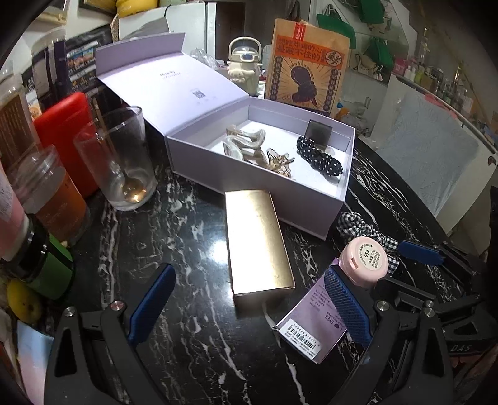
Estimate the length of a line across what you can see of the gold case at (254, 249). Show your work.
Actual span: about 4.5 cm
Opposite edges: (228, 254), (284, 245)
Span in pixels = sqrt((284 - 228)^2 + (254 - 245)^2) = 57 px
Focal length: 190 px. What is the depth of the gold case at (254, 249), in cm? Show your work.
Depth = focal length * actual span / span in pixels = 190 * 4.5 / 57 = 15.0 cm
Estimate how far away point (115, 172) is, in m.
0.160
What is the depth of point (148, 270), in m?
0.162
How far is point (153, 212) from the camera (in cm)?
20.8
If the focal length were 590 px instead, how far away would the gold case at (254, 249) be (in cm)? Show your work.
Depth = focal length * actual span / span in pixels = 590 * 4.5 / 57 = 46.6 cm
